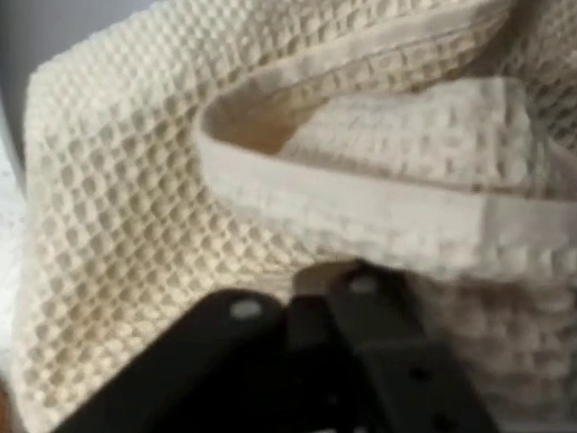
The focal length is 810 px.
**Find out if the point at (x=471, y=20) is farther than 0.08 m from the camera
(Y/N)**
Y

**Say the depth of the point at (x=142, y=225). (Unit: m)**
0.156 m

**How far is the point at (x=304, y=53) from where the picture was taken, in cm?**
15.4 cm

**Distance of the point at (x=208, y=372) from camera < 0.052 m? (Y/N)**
N

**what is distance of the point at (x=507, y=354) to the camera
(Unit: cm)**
12.8 cm

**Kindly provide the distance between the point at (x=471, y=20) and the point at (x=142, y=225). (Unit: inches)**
3.0 in

